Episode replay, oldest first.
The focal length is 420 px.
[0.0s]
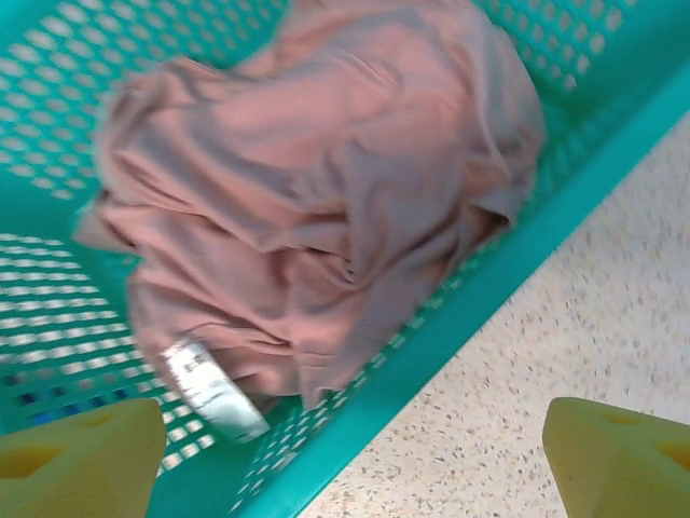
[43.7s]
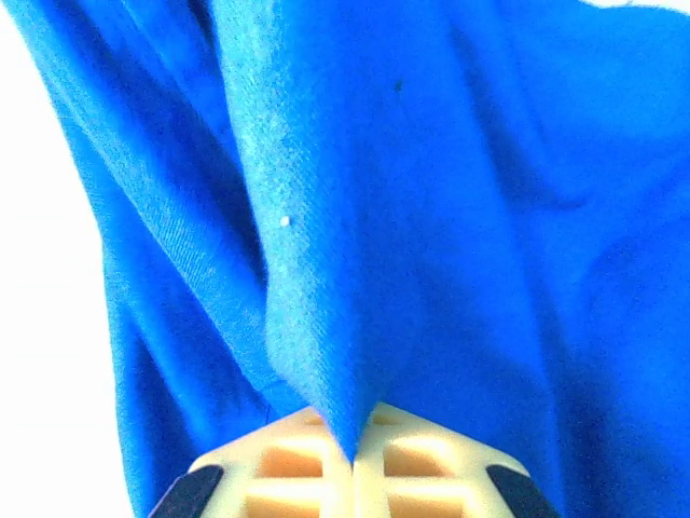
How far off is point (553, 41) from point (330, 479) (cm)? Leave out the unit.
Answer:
17.5
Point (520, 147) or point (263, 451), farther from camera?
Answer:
point (520, 147)
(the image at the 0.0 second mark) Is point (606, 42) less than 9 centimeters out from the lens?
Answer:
No
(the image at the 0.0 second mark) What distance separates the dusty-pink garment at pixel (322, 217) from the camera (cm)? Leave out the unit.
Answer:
21.1
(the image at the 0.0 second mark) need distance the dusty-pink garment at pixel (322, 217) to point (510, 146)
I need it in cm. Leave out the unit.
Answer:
9.8
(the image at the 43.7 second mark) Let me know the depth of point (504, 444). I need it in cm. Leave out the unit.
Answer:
13.3
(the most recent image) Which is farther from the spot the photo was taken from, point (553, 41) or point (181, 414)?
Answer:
point (553, 41)
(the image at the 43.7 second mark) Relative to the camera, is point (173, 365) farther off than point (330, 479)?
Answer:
Yes
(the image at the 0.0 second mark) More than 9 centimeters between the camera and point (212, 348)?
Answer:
Yes
